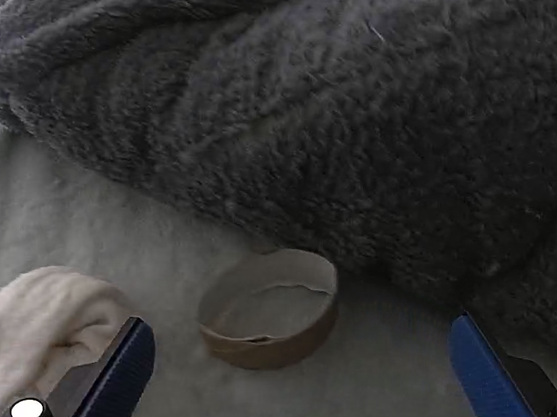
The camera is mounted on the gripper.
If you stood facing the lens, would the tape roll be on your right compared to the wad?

no

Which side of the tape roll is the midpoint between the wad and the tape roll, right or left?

left

